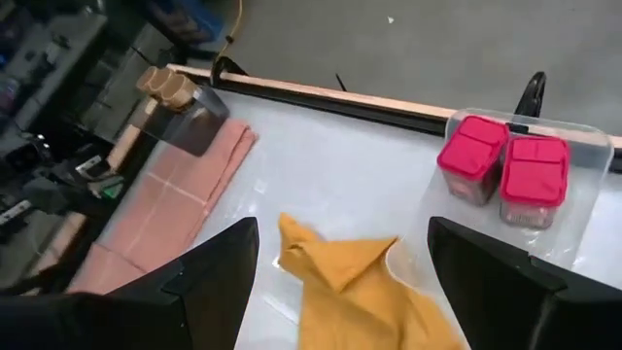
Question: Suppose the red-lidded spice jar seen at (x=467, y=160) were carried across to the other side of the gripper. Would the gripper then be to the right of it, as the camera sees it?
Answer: Yes.

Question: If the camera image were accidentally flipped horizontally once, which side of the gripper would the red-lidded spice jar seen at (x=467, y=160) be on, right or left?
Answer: Left.

